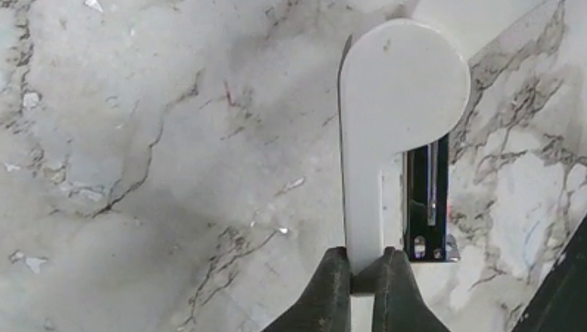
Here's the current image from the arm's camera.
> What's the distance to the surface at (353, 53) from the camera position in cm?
12.1 cm
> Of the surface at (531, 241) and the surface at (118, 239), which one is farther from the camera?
the surface at (531, 241)
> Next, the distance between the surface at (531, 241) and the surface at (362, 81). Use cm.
17.8 cm
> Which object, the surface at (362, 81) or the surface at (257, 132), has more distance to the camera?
the surface at (257, 132)
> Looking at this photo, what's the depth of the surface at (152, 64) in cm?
20.2 cm
